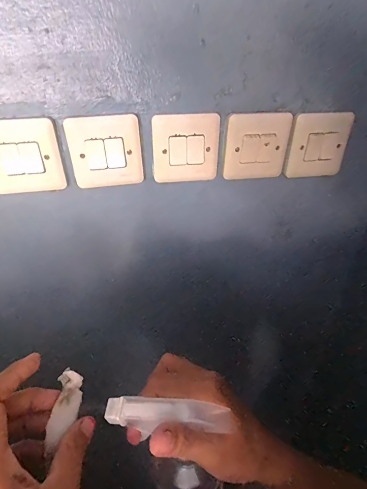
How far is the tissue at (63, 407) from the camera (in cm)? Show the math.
Opposite edges: (72, 370), (50, 458)
Real span ≈ 6.6 cm
Span in the image = √((72 - 50)² + (458 - 370)²) = 91 px
Focal length ≈ 300 px
Depth = focal length · real span / span in the image = 300 · 6.6 / 91 = 21.8 cm
